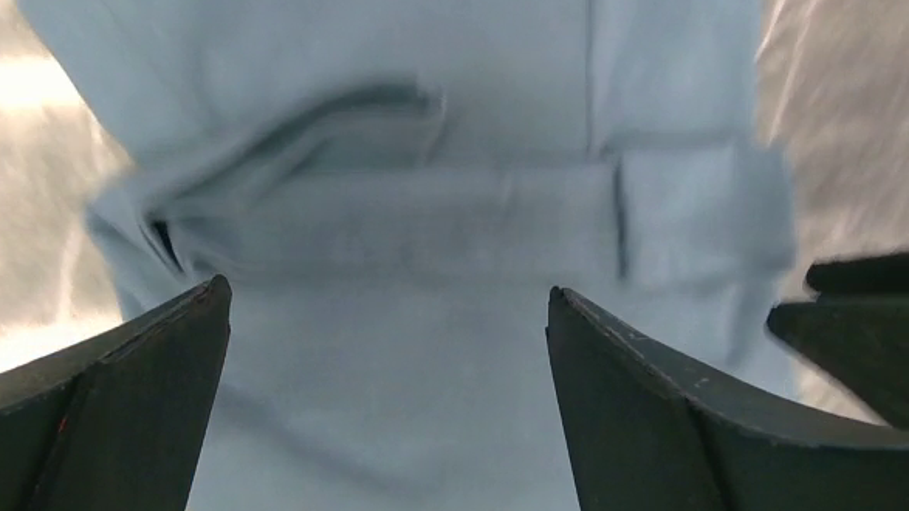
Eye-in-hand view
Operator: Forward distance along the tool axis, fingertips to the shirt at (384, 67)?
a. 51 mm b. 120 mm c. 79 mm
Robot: b
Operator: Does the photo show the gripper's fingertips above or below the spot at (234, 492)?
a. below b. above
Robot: b
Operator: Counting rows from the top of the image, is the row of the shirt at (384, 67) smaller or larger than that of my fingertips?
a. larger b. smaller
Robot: b
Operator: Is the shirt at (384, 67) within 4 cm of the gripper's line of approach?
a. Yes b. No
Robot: a
